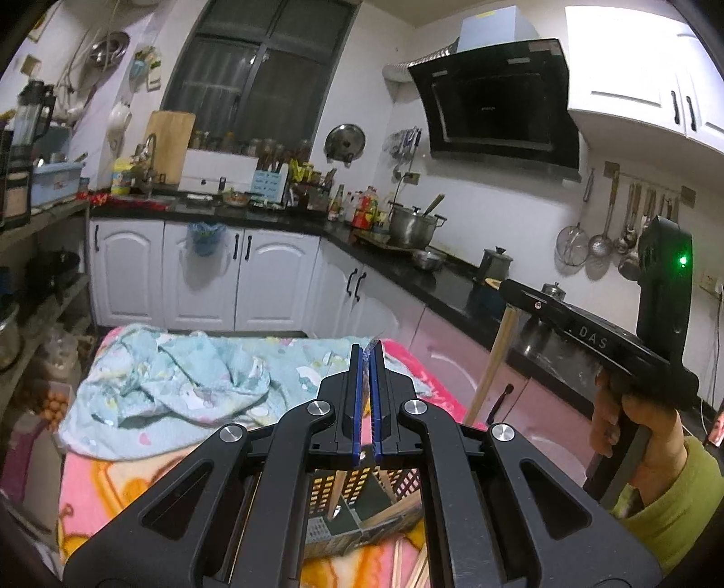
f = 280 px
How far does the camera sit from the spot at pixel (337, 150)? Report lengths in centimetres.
179.9 cm
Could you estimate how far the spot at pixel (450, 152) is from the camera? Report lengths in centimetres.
132.1 cm
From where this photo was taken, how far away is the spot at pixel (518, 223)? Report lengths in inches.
42.6 in
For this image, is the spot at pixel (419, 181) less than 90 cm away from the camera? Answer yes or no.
no
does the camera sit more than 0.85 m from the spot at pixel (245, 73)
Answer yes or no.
yes
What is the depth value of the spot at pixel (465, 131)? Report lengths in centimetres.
116.0 cm
